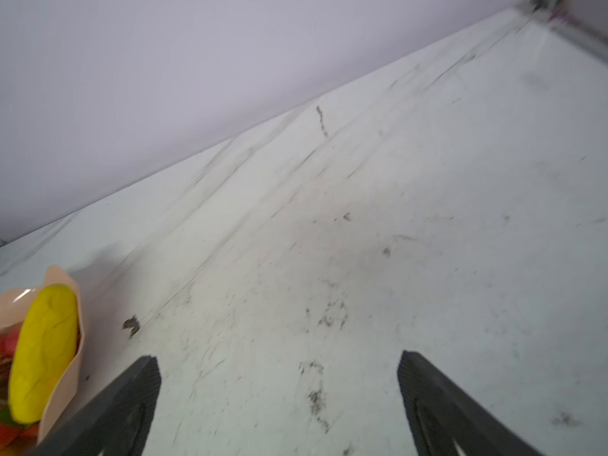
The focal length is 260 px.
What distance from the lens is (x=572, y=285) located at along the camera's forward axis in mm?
212

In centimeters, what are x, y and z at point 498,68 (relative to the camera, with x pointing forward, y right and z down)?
(32.6, 22.8, -17.7)

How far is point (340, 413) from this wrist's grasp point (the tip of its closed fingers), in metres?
0.153

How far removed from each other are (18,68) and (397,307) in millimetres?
570

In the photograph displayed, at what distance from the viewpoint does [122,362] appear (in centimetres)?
29.3

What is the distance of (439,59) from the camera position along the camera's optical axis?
1.196 feet

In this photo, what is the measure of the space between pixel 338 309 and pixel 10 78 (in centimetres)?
54.6

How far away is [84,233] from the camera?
0.450 m

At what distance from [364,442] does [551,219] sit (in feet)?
0.737

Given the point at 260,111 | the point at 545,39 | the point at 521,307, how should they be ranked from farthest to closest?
the point at 260,111, the point at 545,39, the point at 521,307

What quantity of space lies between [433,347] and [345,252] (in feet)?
0.344

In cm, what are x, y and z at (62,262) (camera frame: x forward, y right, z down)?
(43.1, -45.0, 5.9)

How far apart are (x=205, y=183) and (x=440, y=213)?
0.328 metres

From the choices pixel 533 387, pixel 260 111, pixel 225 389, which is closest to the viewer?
pixel 533 387

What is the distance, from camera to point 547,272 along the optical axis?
0.220 meters

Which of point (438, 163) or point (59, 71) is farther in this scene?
point (59, 71)

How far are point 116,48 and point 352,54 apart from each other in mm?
346

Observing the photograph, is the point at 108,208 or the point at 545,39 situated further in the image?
the point at 108,208

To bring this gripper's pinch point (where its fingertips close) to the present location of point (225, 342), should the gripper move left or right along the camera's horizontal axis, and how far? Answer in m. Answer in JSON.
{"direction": "left", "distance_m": 0.073}

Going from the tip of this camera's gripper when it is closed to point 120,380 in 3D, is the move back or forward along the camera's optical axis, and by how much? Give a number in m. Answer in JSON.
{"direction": "back", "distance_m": 0.021}

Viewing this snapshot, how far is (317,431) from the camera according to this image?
211 mm

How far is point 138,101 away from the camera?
1.273 ft

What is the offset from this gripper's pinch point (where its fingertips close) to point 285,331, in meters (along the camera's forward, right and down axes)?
(0.160, -0.008, 0.048)

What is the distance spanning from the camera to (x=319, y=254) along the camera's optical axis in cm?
28.3

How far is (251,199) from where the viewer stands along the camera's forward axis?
35.3cm

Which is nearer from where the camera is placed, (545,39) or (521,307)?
(521,307)

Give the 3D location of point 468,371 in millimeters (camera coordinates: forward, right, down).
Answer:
(204, 117, 97)
